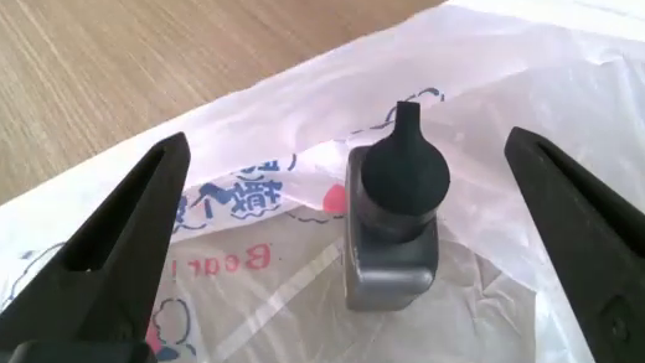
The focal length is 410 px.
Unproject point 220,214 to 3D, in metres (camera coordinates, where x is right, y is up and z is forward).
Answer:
(-0.065, -0.021, 0.260)

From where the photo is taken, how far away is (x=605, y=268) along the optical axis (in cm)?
8.2

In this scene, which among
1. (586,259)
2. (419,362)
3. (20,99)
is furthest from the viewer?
(20,99)

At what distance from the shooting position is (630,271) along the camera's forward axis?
0.249ft

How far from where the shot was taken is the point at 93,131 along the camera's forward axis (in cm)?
29.6

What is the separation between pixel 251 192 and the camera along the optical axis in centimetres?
25.9

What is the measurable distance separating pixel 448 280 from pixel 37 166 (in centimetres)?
29.1

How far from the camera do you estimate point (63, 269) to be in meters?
0.074

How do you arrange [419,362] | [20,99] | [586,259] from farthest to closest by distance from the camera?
[20,99] > [419,362] > [586,259]

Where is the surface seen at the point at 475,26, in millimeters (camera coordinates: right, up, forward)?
(54, 54, 140)

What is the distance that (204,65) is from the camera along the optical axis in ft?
1.047

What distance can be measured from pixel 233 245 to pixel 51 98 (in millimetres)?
194

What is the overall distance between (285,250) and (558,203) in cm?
19.1

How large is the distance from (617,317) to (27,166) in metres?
0.341

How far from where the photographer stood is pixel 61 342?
6.1 cm

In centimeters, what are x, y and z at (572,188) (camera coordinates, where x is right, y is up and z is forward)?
(5.7, -0.2, 9.3)

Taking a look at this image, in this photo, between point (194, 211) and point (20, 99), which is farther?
point (20, 99)

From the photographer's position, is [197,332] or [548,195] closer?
[548,195]

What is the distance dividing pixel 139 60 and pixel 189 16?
0.058 m

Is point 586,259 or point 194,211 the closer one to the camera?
point 586,259

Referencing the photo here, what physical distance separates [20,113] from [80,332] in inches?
12.52

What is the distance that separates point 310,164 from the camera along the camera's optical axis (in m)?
0.264

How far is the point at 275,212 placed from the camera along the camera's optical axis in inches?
10.59
